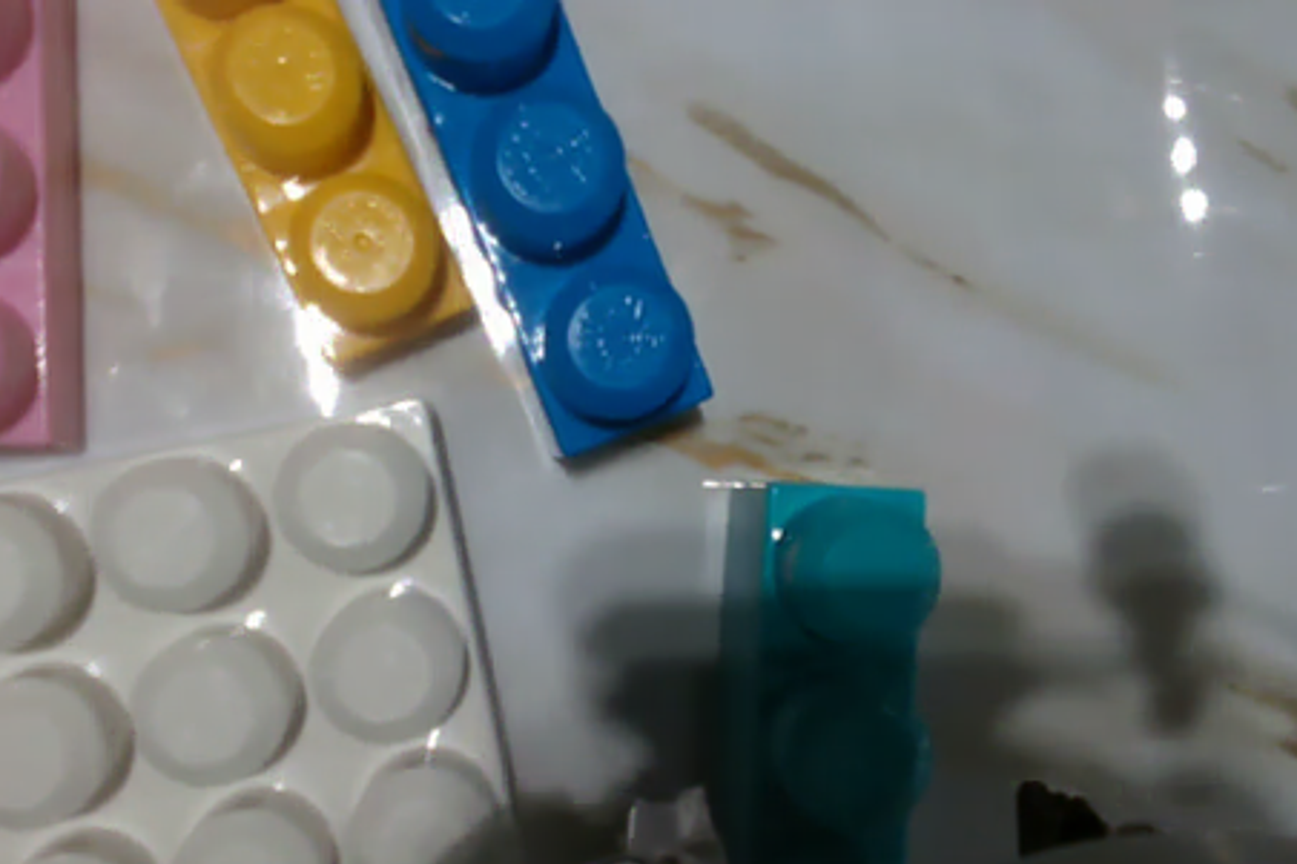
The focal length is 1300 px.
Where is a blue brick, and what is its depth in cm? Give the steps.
Location: (526, 133)
Edge pixels: (480, 229), (627, 171)
Apparent span = √((627 − 480)² + (229 − 171)²) = 158 px
Actual span ≈ 2.8 cm
Distance from the camera = focal length × actual span / apparent span = 1300 × 2.8 / 158 = 23.0 cm
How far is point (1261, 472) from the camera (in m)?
0.297
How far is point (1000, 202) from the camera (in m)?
0.288
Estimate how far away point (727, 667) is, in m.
0.269
